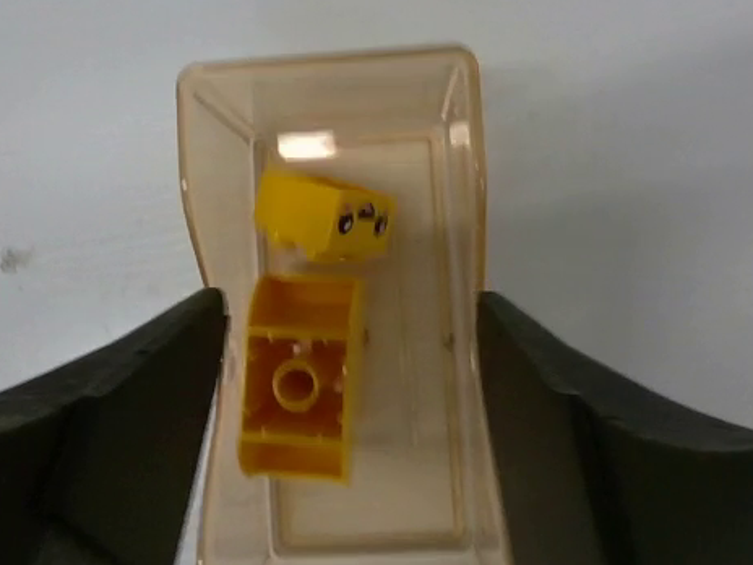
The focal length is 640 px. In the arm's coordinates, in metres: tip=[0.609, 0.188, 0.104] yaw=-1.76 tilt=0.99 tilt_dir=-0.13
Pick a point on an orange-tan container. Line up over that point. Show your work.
Orange-tan container: at (486, 211)
Where the gripper would land: (368, 305)
Gap right in the image ~ 0.039 m
Gap up in the image ~ 0.033 m
Image right, in the arm's axes = (cos(yaw), sin(yaw)) = (cos(-1.76), sin(-1.76)) = (-0.188, -0.982)
Image up, in the arm's axes = (-sin(yaw), cos(yaw)) = (0.982, -0.188)
Move = gap right * image right + gap up * image up = 0.039 * (-0.188, -0.982) + 0.033 * (0.982, -0.188) = (0.025, -0.045) m
Target = tip + move = (0.609, 0.188) + (0.025, -0.045) = (0.634, 0.143) m
Length of the move = sqrt(0.025**2 + (-0.045)**2) = 0.051 m
Lined up before moving (within 0.02 m)? 0.051 >= 0.02, so no
